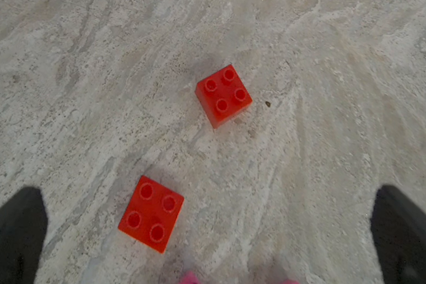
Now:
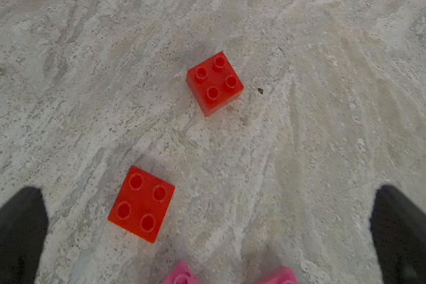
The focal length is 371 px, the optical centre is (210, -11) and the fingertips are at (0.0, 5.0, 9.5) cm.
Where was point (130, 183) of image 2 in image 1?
[140, 193]
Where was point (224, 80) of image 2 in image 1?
[233, 92]
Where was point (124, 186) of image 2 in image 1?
[134, 195]
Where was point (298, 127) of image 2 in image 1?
[305, 141]
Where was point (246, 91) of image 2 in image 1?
[253, 104]
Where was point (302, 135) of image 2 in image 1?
[308, 149]
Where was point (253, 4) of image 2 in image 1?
[261, 18]
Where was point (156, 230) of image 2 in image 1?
[165, 240]
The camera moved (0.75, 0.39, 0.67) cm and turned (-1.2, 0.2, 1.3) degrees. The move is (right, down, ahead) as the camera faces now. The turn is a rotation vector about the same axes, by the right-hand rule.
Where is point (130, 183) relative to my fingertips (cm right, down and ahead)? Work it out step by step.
Match in image 1: (140, 193)
Lens distortion: small
With the camera's turn undone = (140, 193) rotated by (1.2, -0.2, -1.3) degrees = (144, 185)
Disparity in x = 144 - 130 = 14 px
Pixels from centre = 144 - 210 = -66 px
Depth = (focal length × move right - pixels from centre × move ahead) / disparity = (371 × 0.75 - (-66) × 0.67) / 14 = (278.25 - (-44.22)) / 14 = 322.47 / 14 = 23.0 cm
Right of the camera ≈ -4.9 cm
Down from the camera ≈ 11.3 cm
Offset = (right, down, depth) - fingertips = (-4.9, 11.3, 23.0) - (0.0, 5.0, 9.5) = (-4.9, 6.3, 13.5) cm
Between the fingers? no
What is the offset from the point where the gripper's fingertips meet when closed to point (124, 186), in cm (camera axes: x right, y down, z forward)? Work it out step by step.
Match in image 1: (134, 195)
Lens distortion: small
With the camera's turn undone = (134, 195) rotated by (1.2, -0.2, -1.3) degrees = (138, 187)
Disparity in x = 138 - 124 = 14 px
Pixels from centre = 138 - 210 = -72 px
Depth = (focal length × move right - pixels from centre × move ahead) / disparity = (371 × 0.75 - (-72) × 0.67) / 14 = (278.25 - (-48.24)) / 14 = 326.49 / 14 = 23.3 cm
Right of the camera ≈ -5.3 cm
Down from the camera ≈ 11.6 cm
Offset = (right, down, depth) - fingertips = (-5.3, 11.6, 23.3) - (0.0, 5.0, 9.5) = (-5.3, 6.6, 13.8) cm
Between the fingers? no
